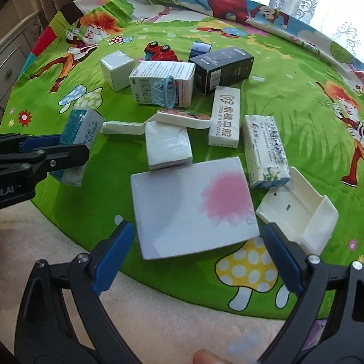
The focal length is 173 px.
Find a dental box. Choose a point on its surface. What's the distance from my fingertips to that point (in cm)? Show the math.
Where the fingertips would meet: pixel (200, 222), depth ≈ 12.9 cm
Dental box: pixel (225, 118), depth ≈ 16.9 cm
Forward = object depth − fingertip depth = 16.9 − 12.9 = 4.0 cm
Right of the fingertips ≈ 2.5 cm
Down from the fingertips ≈ -9.5 cm
Total distance = √(forward² + right² + down²) = √(4.0² + 2.5² + (-9.5)²) = 10.6 cm
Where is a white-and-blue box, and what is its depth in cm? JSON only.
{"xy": [265, 151], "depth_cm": 14.9}
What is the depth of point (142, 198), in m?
0.12
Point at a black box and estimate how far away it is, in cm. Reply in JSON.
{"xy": [222, 67], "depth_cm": 17.1}
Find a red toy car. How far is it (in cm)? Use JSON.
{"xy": [159, 52], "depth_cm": 19.2}
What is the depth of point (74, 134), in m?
0.12
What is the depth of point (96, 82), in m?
0.21
